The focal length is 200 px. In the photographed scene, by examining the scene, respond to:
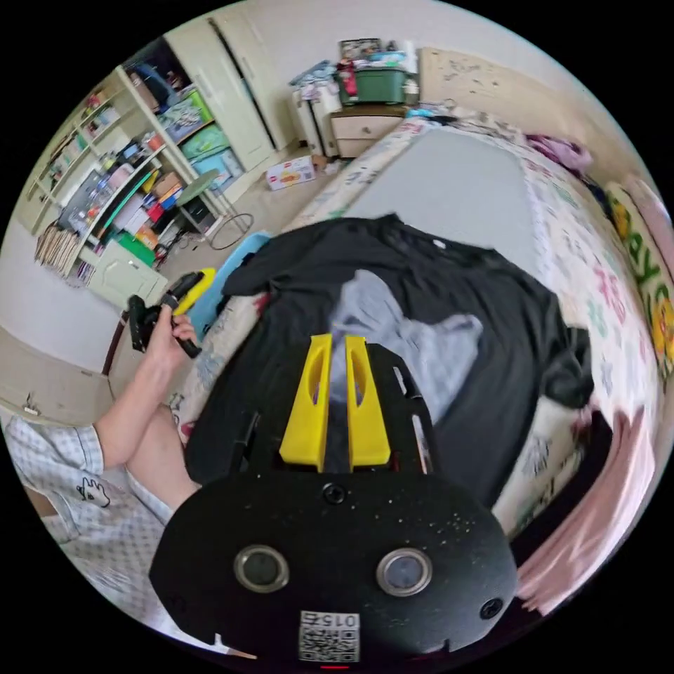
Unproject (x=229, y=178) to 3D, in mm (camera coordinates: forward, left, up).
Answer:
(1401, 1040, 1606)

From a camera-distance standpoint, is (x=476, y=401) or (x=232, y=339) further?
(x=232, y=339)

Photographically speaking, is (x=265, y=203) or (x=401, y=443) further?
(x=265, y=203)

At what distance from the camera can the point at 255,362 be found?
32.1cm

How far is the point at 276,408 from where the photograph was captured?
0.07 m

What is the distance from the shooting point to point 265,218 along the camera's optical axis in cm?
125.1

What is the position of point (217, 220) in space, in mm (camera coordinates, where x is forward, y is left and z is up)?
(1372, 1036, 1061)

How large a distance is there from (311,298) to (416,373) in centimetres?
21.0

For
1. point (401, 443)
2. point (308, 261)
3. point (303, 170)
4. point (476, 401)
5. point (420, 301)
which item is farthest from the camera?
point (303, 170)

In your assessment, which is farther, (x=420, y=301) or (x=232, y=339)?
(x=232, y=339)

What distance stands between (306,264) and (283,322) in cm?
12.0

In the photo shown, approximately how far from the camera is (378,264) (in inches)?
12.91

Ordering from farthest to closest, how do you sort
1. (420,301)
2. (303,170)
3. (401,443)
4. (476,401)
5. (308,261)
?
1. (303,170)
2. (308,261)
3. (420,301)
4. (476,401)
5. (401,443)

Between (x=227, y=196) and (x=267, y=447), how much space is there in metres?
2.16

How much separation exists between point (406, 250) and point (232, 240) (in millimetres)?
1422

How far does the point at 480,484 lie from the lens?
0.19 m

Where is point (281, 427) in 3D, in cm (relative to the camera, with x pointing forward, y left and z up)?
(6.7, 1.9, -3.2)

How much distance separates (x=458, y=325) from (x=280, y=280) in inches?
12.74

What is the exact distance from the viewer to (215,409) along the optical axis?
1.011ft

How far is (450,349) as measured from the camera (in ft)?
0.86

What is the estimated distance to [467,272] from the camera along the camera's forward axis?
11.37 inches

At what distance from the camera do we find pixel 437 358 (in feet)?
0.86

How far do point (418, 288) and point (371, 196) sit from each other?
297 mm
